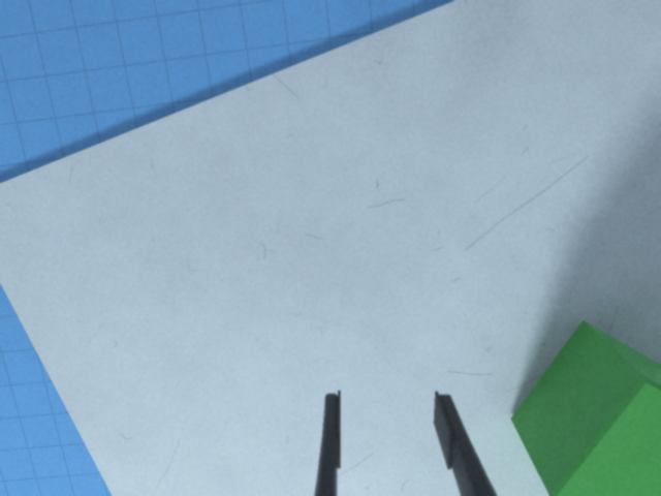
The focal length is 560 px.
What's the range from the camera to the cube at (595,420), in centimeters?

approx. 15.4 cm

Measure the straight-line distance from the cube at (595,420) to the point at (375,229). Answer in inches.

approx. 3.3 in

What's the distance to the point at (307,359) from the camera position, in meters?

approx. 0.193 m

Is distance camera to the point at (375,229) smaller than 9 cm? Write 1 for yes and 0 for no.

0

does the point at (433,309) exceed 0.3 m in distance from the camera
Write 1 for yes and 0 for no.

0

